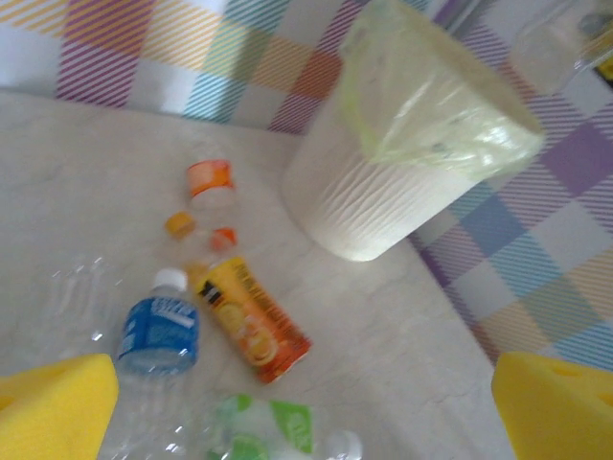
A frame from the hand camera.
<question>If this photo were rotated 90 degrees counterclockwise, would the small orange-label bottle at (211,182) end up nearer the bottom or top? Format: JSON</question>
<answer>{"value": "bottom"}</answer>
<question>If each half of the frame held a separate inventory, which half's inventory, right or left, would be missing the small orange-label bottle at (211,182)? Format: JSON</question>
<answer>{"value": "right"}</answer>
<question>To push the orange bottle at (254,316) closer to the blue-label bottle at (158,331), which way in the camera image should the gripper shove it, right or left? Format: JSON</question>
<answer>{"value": "left"}</answer>
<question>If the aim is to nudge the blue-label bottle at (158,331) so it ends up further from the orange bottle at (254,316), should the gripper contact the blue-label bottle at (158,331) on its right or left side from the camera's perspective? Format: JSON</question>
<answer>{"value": "right"}</answer>
